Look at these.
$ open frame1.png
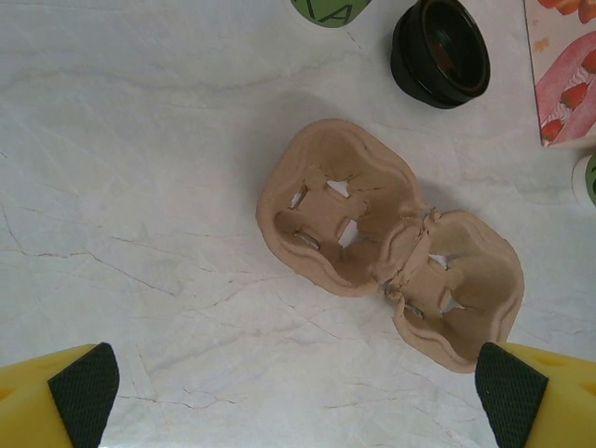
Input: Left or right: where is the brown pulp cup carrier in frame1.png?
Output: right
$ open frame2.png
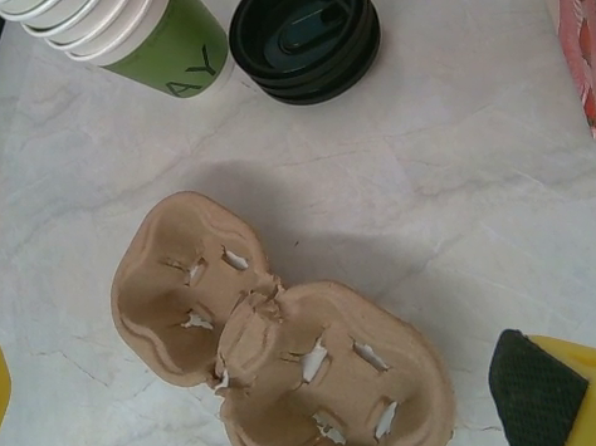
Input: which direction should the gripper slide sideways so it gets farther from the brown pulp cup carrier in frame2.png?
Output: right
